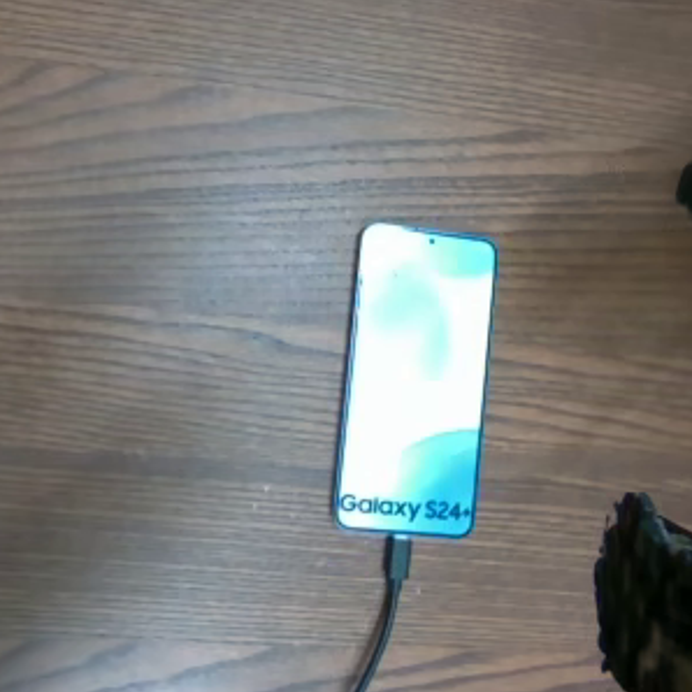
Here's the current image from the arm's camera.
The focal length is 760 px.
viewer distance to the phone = 40.1 centimetres
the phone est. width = 7.4 centimetres
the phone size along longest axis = 15.9 centimetres
